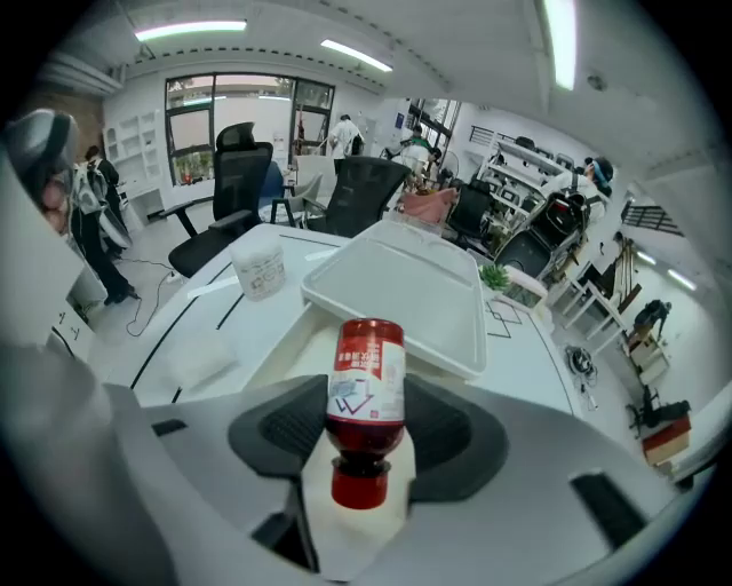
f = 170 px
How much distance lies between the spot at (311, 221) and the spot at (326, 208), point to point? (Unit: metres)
0.47 metres
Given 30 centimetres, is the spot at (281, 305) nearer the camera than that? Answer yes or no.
Yes
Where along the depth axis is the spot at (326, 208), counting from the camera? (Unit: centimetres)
97 centimetres
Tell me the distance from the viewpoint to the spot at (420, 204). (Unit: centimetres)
230 centimetres
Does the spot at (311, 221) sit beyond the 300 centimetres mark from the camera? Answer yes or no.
No
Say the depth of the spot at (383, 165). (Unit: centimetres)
82 centimetres
